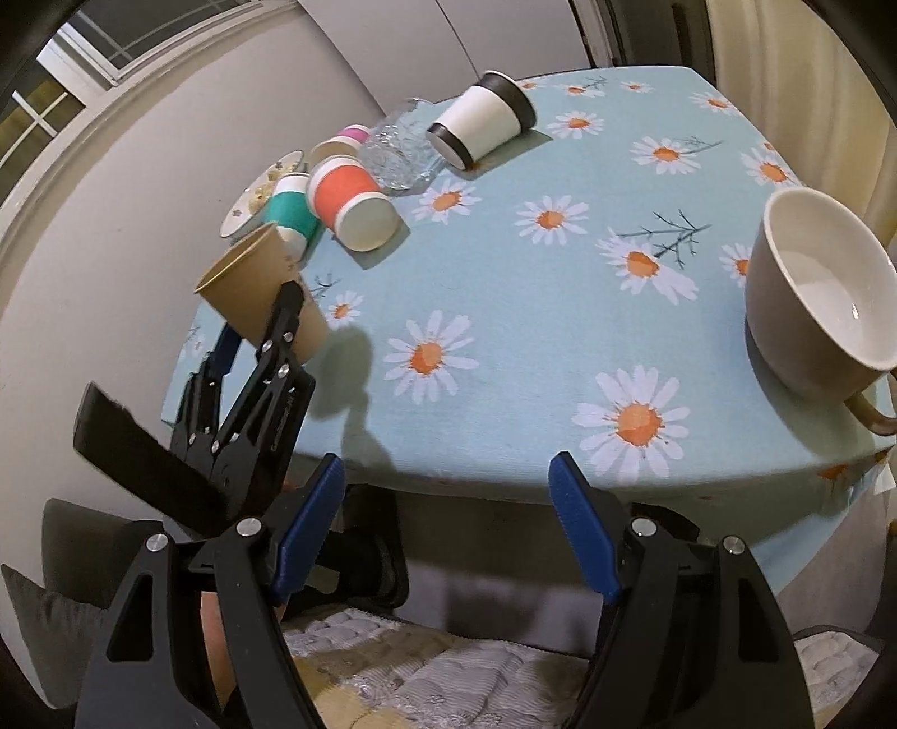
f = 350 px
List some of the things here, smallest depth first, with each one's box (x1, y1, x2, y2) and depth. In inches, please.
beige ceramic mug: [196, 223, 329, 363], 6.6 in
black and white cup: [427, 71, 537, 170], 9.3 in
orange and white cup: [306, 155, 401, 252], 10.1 in
teal and white cup: [261, 173, 320, 260], 12.5 in
orange and white cup: [304, 124, 370, 170], 12.9 in
pink paper cup: [337, 124, 370, 145], 13.9 in
white plate: [220, 150, 304, 238], 20.6 in

